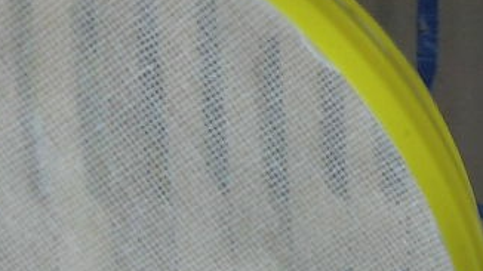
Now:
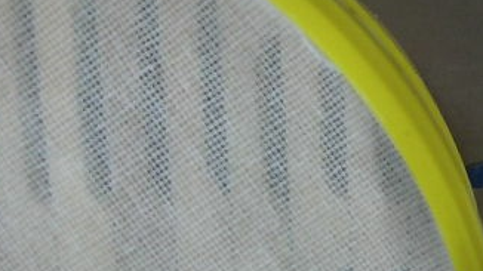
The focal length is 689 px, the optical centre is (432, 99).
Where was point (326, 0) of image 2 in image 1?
moved
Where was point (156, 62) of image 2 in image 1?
moved
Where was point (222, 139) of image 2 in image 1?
moved
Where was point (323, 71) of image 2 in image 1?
moved
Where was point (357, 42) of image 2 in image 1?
moved
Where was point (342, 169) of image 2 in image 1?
moved
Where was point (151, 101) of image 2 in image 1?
moved
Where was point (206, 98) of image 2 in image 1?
moved
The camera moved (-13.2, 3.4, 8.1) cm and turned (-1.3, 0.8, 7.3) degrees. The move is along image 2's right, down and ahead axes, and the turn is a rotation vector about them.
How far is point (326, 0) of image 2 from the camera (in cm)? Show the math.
Same point in image 1: it moved, so can't triangulate
Estimated depth: about 12.8 cm
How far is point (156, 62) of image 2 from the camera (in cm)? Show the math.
Same point in image 1: it moved, so can't triangulate
Estimated depth: about 15.8 cm
